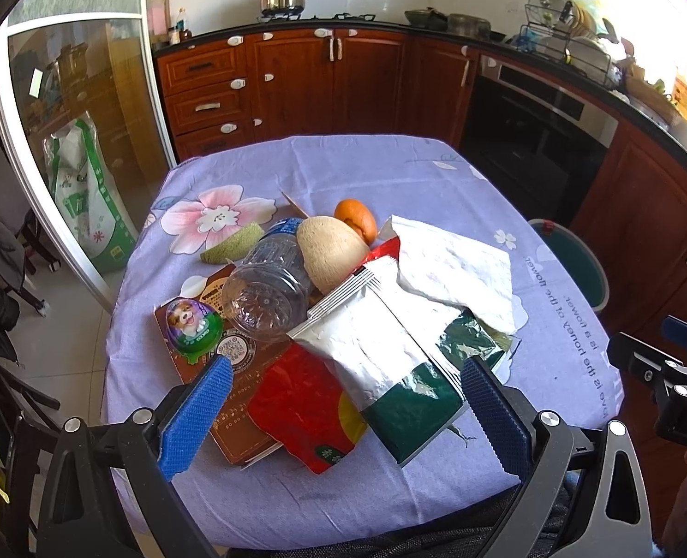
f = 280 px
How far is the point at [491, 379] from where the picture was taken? It's roughly 0.086 meters from the lens.
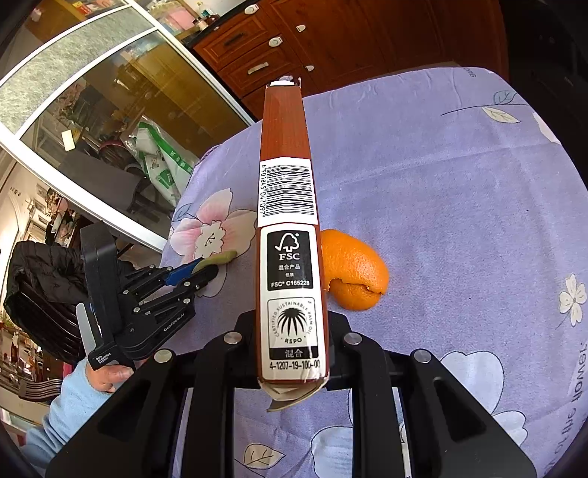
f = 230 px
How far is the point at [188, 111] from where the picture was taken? It's roughly 0.860 meters from the lens.
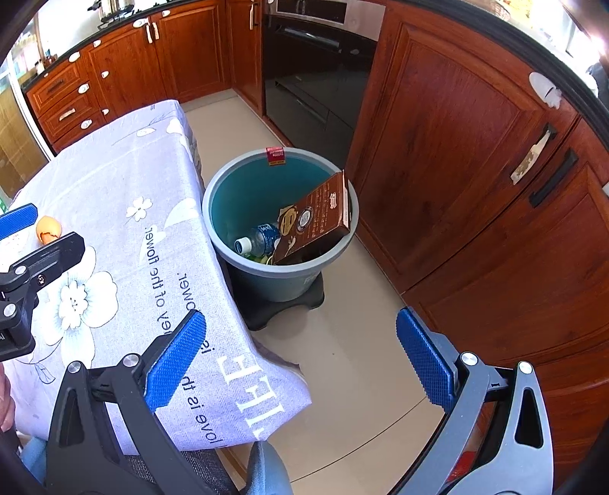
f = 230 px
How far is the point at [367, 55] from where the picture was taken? It's roughly 0.356 meters from the lens.
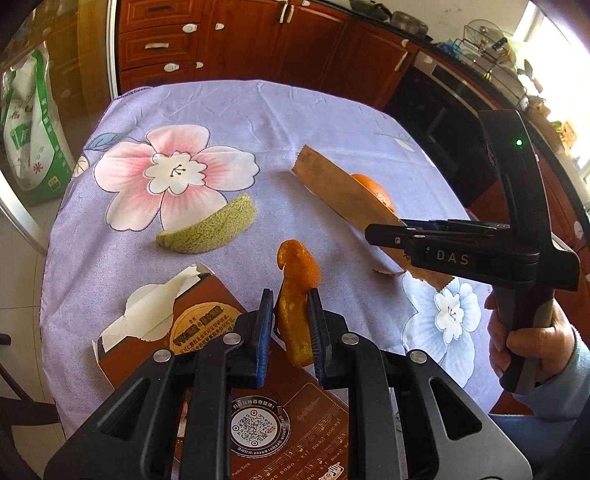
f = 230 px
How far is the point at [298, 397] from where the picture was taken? It's roughly 0.113 meters from the lens.
